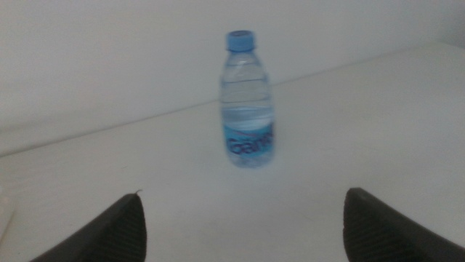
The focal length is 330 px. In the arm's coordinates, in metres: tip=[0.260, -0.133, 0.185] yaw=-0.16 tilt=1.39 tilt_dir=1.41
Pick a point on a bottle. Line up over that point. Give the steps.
Bottle: pixel (248, 112)
Where the gripper would land: below the image
Gap right in the image ≈ 0.011 m
Gap up in the image ≈ 0.242 m
Image right, in the arm's axes = (cos(yaw), sin(yaw)) = (cos(-0.16), sin(-0.16)) = (0.987, -0.159)
Image up, in the arm's axes = (-sin(yaw), cos(yaw)) = (0.159, 0.987)
Move = gap right × image right + gap up × image up = 0.011 × (0.987, -0.159) + 0.242 × (0.159, 0.987) = (0.049, 0.237) m
Goal = tip + move = (0.260, -0.133) + (0.049, 0.237) = (0.309, 0.104) m
Length of the move = √(0.049² + 0.237²) = 0.242 m
Already lined up (within 0.02 m)? 0.242 ≥ 0.02, so no
